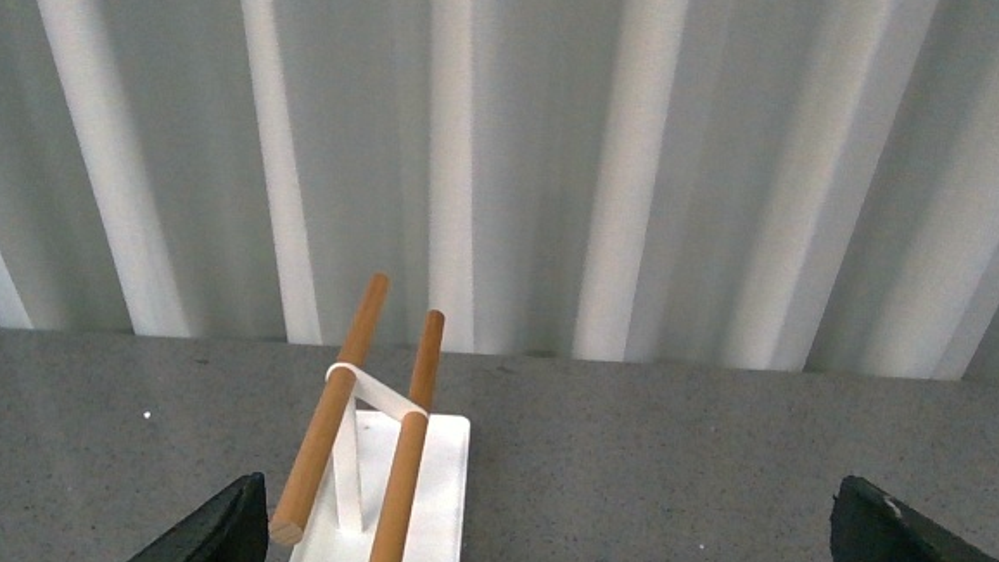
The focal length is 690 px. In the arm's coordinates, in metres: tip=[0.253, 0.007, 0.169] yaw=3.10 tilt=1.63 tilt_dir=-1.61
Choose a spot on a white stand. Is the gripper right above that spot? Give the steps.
White stand: at (353, 453)
Where the gripper would land: below the image
Gap right in the image ≈ -0.082 m
Gap up in the image ≈ 0.280 m
Image right, in the arm's axes = (cos(yaw), sin(yaw)) = (cos(3.10), sin(3.10)) = (-0.999, 0.042)
Image up, in the arm's axes = (-sin(yaw), cos(yaw)) = (-0.042, -0.999)
Move = gap right * image right + gap up * image up = -0.082 * (-0.999, 0.042) + 0.280 * (-0.042, -0.999) = (0.070, -0.283) m
New position = tip + move = (0.253, 0.007) + (0.070, -0.283) = (0.323, -0.276) m
Distance to move = sqrt(0.070^2 + (-0.283)^2) = 0.292 m
Lined up (within 0.02 m)? 0.292 >= 0.02, so no
